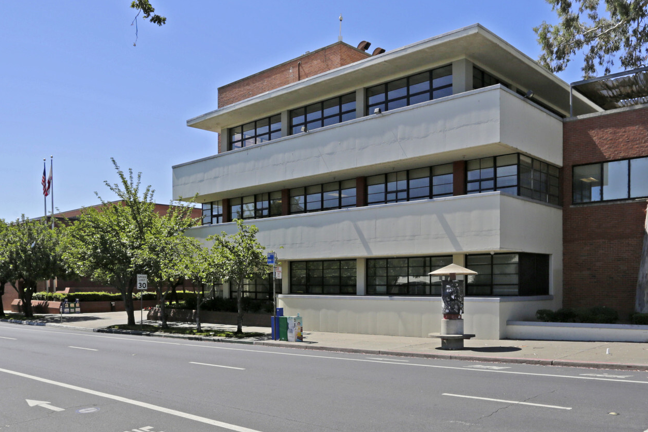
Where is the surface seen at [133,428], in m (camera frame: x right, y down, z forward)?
(-2.70, 3.02, 8.83)

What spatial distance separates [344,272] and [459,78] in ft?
34.7

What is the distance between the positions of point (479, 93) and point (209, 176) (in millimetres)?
17912

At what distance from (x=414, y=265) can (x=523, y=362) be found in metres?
10.4

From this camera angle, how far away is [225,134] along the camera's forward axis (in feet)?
124

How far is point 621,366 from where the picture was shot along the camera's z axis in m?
14.9

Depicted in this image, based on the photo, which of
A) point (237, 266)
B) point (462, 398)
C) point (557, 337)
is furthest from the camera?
point (237, 266)

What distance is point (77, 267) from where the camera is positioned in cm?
3290

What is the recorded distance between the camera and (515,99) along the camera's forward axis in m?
23.5

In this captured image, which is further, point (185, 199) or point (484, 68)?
point (185, 199)

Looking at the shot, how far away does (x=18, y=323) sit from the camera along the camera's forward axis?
1567 inches

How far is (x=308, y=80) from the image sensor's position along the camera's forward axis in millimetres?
29758

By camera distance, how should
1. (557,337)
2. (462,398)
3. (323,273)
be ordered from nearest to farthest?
(462,398) < (557,337) < (323,273)

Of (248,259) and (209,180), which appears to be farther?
(209,180)

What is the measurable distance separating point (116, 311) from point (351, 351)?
3493cm

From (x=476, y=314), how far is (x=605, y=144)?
30.1 feet

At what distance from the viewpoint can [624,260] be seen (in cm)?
2415

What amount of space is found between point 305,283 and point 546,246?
12.2m

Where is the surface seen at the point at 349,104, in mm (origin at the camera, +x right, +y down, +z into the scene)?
(1234, -5465, 29838)

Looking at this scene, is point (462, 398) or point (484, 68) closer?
point (462, 398)

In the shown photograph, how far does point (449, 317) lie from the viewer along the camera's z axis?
19.8 metres

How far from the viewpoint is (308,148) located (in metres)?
30.0

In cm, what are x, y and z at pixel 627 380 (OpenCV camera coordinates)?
(640, 346, 1286)
